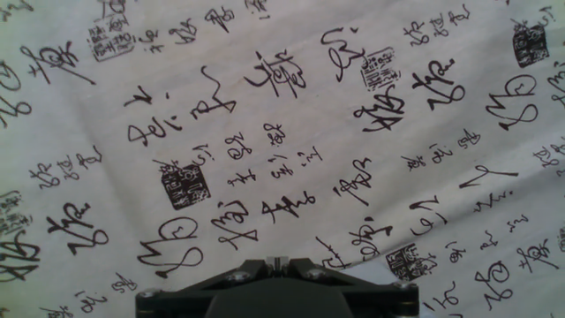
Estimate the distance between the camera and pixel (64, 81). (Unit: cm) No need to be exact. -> The distance between the camera and pixel (64, 81) comes out to 29 centimeters.
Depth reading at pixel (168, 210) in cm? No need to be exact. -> The z-distance from the camera to pixel (168, 210) is 31 centimeters.
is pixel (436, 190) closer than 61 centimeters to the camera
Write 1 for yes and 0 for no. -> 1
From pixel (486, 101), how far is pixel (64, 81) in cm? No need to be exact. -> The direct distance between pixel (486, 101) and pixel (64, 81) works out to 33 centimeters.
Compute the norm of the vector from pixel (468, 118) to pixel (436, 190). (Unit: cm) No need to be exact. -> distance from pixel (468, 118) to pixel (436, 190) is roughly 7 centimeters
